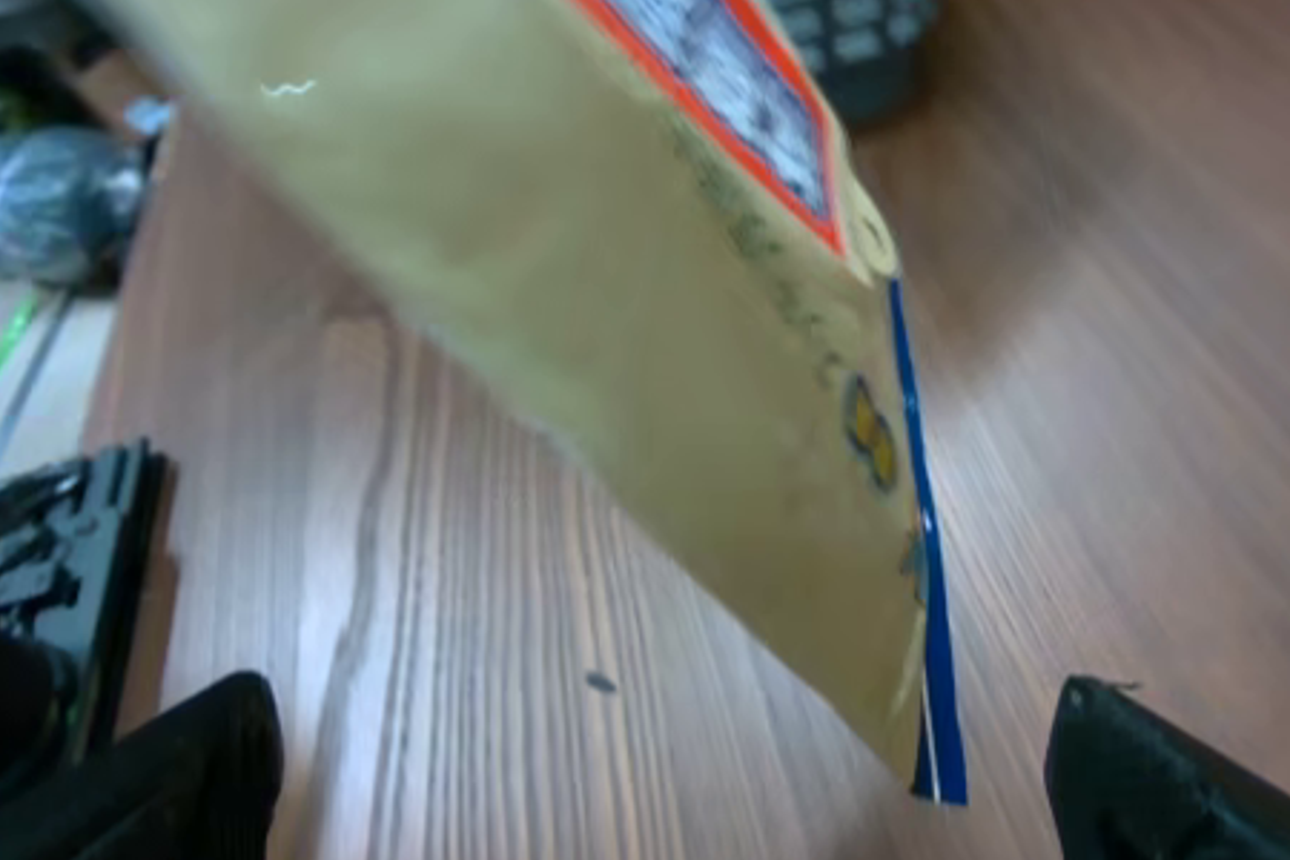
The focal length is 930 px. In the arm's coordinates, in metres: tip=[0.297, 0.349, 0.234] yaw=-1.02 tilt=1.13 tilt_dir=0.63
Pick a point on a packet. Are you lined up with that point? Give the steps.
Packet: at (591, 296)
Where the gripper would land, going straight down: below the image
Offset right in the image ≈ -0.005 m
Offset up in the image ≈ 0.040 m
Image right, in the arm's axes = (cos(yaw), sin(yaw)) = (cos(-1.02), sin(-1.02)) = (0.523, -0.852)
Image up, in the arm's axes = (-sin(yaw), cos(yaw)) = (0.852, 0.523)
Move = offset right × image right + offset up × image up = -0.005 × (0.523, -0.852) + 0.040 × (0.852, 0.523) = (0.031, 0.025) m
Goal = tip + move = (0.297, 0.349) + (0.031, 0.025) = (0.328, 0.374) m
Length of the move = √(0.031² + 0.025²) = 0.040 m
Lined up (within 0.02 m)? 0.040 ≥ 0.02, so no
